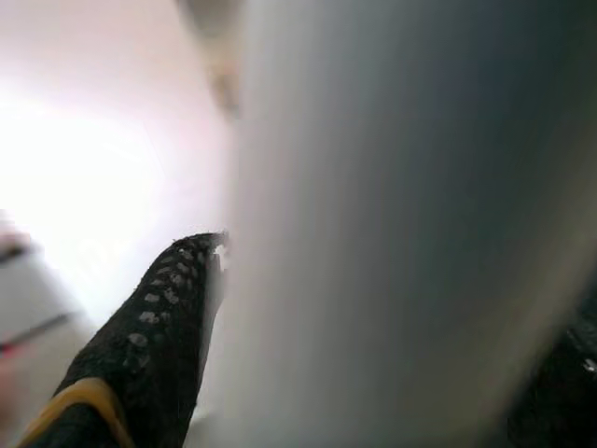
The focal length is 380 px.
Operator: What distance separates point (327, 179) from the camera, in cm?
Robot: roughly 6.1 cm
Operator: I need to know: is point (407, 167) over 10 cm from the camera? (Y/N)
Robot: N
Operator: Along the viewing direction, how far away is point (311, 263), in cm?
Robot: roughly 6.3 cm
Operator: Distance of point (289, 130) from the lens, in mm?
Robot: roughly 83 mm
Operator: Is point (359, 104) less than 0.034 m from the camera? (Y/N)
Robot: N
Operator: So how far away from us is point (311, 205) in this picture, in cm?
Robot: roughly 6.3 cm
